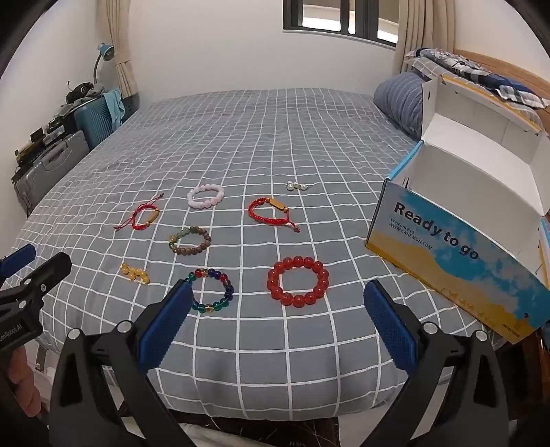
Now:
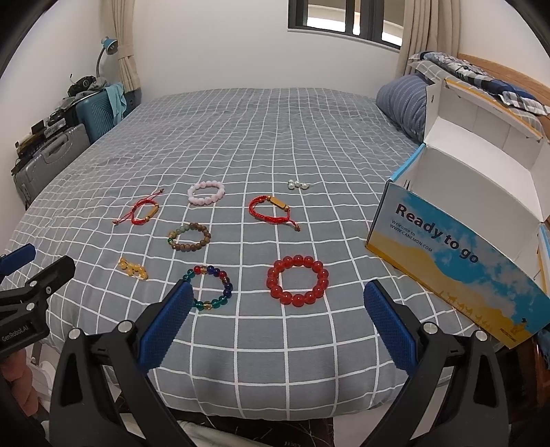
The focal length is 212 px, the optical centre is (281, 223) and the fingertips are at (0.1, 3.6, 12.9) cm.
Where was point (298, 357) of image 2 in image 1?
[300, 357]
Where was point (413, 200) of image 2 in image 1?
[411, 198]
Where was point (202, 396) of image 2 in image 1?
[206, 397]
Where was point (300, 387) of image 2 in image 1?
[302, 387]
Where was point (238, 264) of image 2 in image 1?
[238, 267]
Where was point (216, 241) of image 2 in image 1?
[216, 244]
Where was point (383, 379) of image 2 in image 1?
[386, 378]
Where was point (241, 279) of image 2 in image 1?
[241, 281]
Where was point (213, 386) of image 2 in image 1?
[216, 387]
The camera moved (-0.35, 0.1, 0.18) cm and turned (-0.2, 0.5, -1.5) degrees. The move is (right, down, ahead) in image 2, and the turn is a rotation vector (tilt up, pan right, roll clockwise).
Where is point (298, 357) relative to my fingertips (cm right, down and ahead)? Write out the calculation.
Match in image 1: (300, 357)
Lens distortion: too large to triangulate
Depth by eye ≈ 17.7 cm
Right of the camera ≈ 1.7 cm
Down from the camera ≈ 13.1 cm
Offset = (right, down, depth) - fingertips = (1.7, 13.1, 17.7) - (0.1, 3.6, 12.9) = (1.6, 9.5, 4.8) cm
Between the fingers? no
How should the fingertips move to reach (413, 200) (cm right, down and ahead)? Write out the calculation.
Match in image 1: (411, 198)
Lens distortion: too large to triangulate
Depth by eye ≈ 20.4 cm
Right of the camera ≈ 14.8 cm
Down from the camera ≈ -2.7 cm
Offset = (right, down, depth) - fingertips = (14.8, -2.7, 20.4) - (0.1, 3.6, 12.9) = (14.7, -6.3, 7.5) cm
Between the fingers? no
